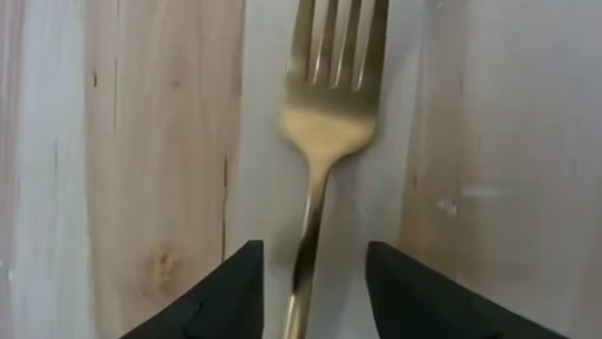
In this photo, does pixel (22, 169) lie less than 20 cm from the point the shot was taken from?
Yes
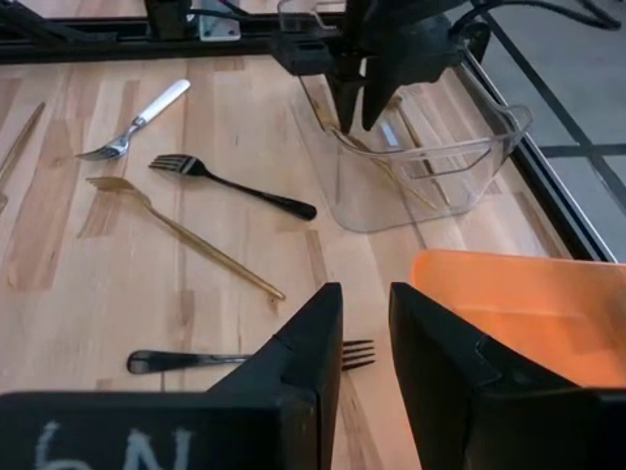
In this photo, does pixel (157, 28) lie less than 42 cm from the point the shot was taken from?
No
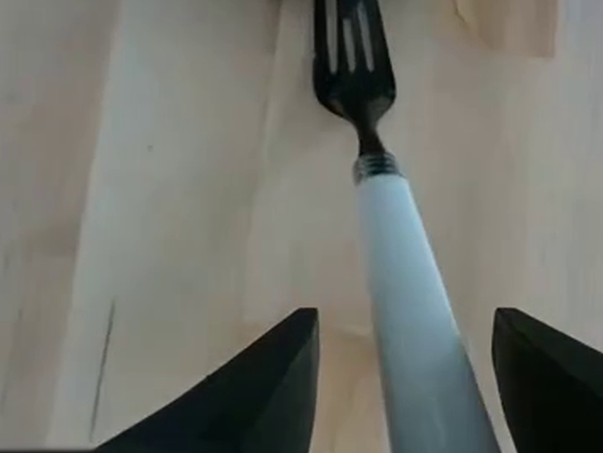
In this photo, does pixel (546, 327) lie less than 20 cm from the point the shot was taken from?
Yes
